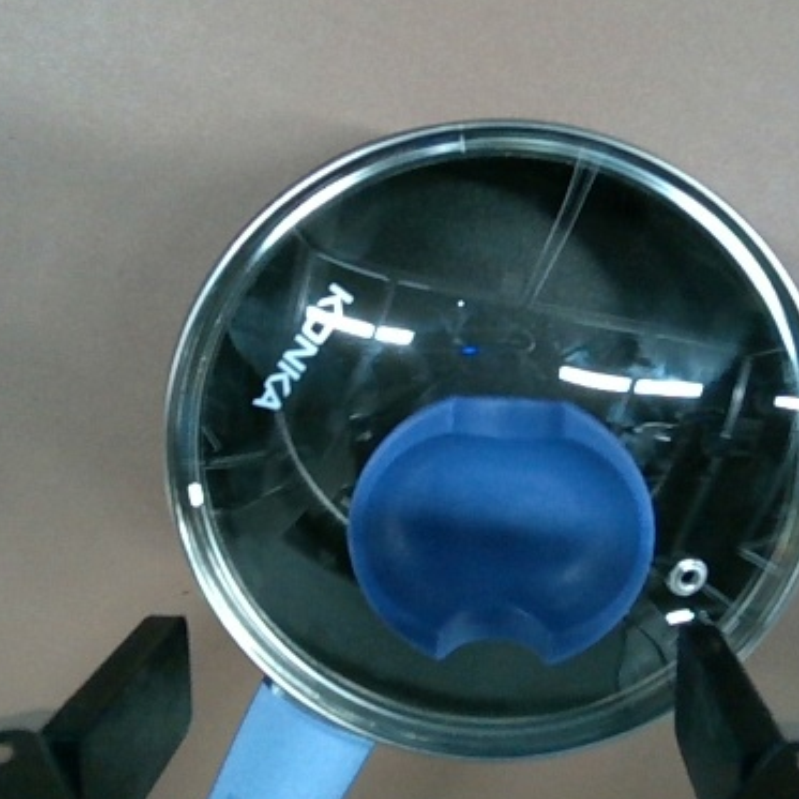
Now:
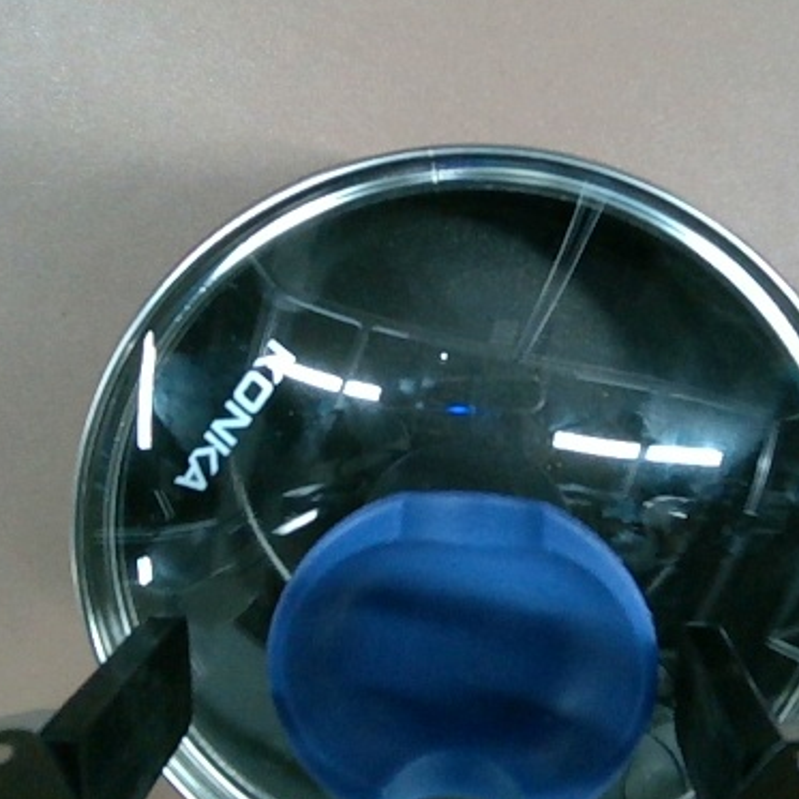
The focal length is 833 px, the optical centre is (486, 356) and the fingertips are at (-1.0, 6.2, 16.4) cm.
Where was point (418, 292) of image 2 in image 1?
[437, 248]
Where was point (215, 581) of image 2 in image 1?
[267, 500]
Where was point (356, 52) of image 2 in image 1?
[378, 35]
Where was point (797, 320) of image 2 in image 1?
[767, 266]
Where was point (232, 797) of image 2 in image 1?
[299, 670]
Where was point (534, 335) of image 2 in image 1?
[538, 284]
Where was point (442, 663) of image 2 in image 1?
[485, 531]
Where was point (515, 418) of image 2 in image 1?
[523, 357]
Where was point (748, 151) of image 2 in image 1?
[724, 118]
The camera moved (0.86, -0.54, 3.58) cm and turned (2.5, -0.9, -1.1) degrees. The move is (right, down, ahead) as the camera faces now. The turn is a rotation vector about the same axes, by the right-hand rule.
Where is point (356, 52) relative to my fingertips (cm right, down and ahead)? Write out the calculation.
In image 1: (378, 35)
Lens distortion: small
With the camera's turn undone = (378, 35) rotated by (-2.5, 0.9, 1.1) degrees = (399, 75)
Parallax in x = 399 − 356 = 43 px
Pixels from centre = 399 − 486 = -87 px
Depth = (focal length × move right − pixels from centre × move ahead) / parallax = (833 × 0.86 − (-87) × 3.58) / 43 = (716.38 − (-311.46)) / 43 = 1027.84 / 43 = 23.9 cm
Right of the camera = (x − centre x) × depth / focal length = (356 − 486) × 23.9 / 833 = -3.7 cm
Down from the camera = (y − centre y) × depth / focal length = (52 − 356) × 23.9 / 833 = -8.7 cm
Offset = (right, down, depth) − fingertips = (-3.7, -8.7, 23.9) − (-1.0, 6.2, 16.4) = (-2.7, -14.9, 7.5) cm
Is that point where the fingertips would close? no
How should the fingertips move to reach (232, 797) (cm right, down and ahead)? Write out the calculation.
In image 1: (299, 670)
Lens distortion: small
With the camera's turn undone = (299, 670) rotated by (-2.5, 0.9, 1.1) degrees = (303, 707)
Parallax in y = 707 − 797 = -90 px
Pixels from centre = 707 − 356 = 351 px
Depth = (focal length × move down − pixels from centre × move ahead) / parallax = (833 × (-0.54) − 351 × 3.58) / (-90) = (-449.82 − 1256.58) / (-90) = -1706.4 / (-90) = 19.0 cm
Right of the camera ≈ -5.9 cm
Down from the camera ≈ 10.2 cm
Offset = (right, down, depth) − fingertips = (-5.9, 10.2, 19.0) − (-1.0, 6.2, 16.4) = (-4.9, 4.0, 2.6) cm
Is that point where the fingertips would close? no
